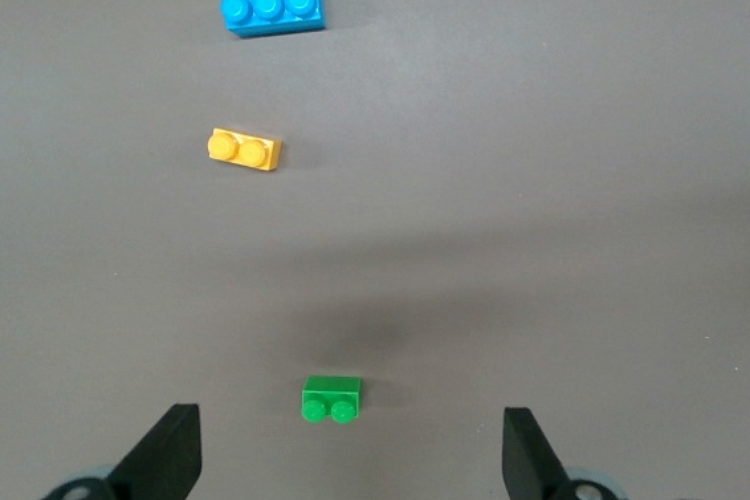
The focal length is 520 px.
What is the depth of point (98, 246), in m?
0.577
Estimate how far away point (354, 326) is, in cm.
58.7
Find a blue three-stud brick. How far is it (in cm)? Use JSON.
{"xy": [273, 9], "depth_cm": 48.5}
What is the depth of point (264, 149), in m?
0.517
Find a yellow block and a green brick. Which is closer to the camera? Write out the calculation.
Yellow block: at (244, 149), depth ≈ 51.2 cm
Green brick: at (331, 399), depth ≈ 56.4 cm
Compare the depths: 51.2 < 56.4
Closer to the camera: yellow block
